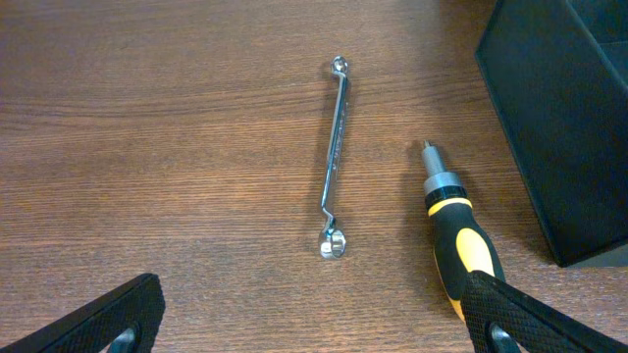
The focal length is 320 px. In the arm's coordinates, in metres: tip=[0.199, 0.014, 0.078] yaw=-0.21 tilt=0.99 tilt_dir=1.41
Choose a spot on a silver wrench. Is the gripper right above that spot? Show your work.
Silver wrench: at (332, 241)
Spot straight below the gripper: (326, 323)
Offset right in the picture ≈ 0.005 m
Offset up in the picture ≈ 0.046 m
Picture right, in the arm's axes = (cos(yaw), sin(yaw)) = (cos(-0.21), sin(-0.21)) = (0.978, -0.208)
Picture up, in the arm's axes = (-sin(yaw), cos(yaw)) = (0.208, 0.978)
Move = offset right × picture right + offset up × picture up = 0.005 × (0.978, -0.208) + 0.046 × (0.208, 0.978) = (0.014, 0.044) m
Target = tip + move = (0.199, 0.014) + (0.014, 0.044) = (0.213, 0.058) m
Distance to move = √(0.014² + 0.044²) = 0.046 m
Lined up (within 0.02 m)? 0.046 ≥ 0.02, so no
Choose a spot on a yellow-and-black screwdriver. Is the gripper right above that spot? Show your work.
Yellow-and-black screwdriver: at (465, 253)
Spot straight below the gripper: (326, 323)
Offset right in the picture ≈ 0.072 m
Offset up in the picture ≈ 0.029 m
Picture right, in the arm's axes = (cos(yaw), sin(yaw)) = (cos(-0.21), sin(-0.21)) = (0.978, -0.208)
Picture up, in the arm's axes = (-sin(yaw), cos(yaw)) = (0.208, 0.978)
Move = offset right × picture right + offset up × picture up = 0.072 × (0.978, -0.208) + 0.029 × (0.208, 0.978) = (0.076, 0.013) m
Target = tip + move = (0.199, 0.014) + (0.076, 0.013) = (0.275, 0.027) m
Distance to move = √(0.076² + 0.013²) = 0.077 m
Lined up (within 0.02 m)? 0.077 ≥ 0.02, so no
